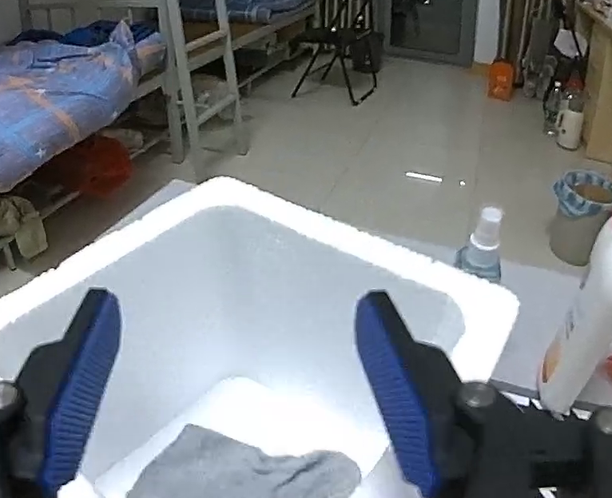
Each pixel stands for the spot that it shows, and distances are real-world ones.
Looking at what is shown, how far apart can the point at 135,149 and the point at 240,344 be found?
196.2cm

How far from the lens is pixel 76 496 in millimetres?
117

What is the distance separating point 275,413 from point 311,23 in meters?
3.626

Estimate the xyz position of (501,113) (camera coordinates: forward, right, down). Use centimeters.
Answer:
(275.4, 121.6, -77.5)

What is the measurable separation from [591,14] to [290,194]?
200.3 centimetres

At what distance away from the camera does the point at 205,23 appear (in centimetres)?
236.9

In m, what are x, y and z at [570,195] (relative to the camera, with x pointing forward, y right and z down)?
(1.486, 0.905, -0.146)

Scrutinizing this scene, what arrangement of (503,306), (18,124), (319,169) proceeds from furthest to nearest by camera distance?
(319,169), (18,124), (503,306)

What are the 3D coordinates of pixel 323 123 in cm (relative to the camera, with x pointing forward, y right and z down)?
(257.3, 10.3, -66.7)

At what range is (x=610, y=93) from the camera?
79.86 inches

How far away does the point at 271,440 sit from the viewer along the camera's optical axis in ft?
0.950

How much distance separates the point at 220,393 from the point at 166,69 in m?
1.857

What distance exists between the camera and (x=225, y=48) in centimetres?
198.4

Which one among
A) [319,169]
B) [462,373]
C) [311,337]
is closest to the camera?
[462,373]

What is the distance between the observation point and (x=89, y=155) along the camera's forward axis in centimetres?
168.9

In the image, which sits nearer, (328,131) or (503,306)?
(503,306)

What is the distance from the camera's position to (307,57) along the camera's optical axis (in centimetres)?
338.8

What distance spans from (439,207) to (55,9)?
2.106m

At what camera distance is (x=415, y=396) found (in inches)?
3.38

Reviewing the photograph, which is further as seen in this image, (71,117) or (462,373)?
(71,117)

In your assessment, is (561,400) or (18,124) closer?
(561,400)

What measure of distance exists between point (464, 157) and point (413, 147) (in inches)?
10.30

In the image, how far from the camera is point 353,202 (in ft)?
6.380
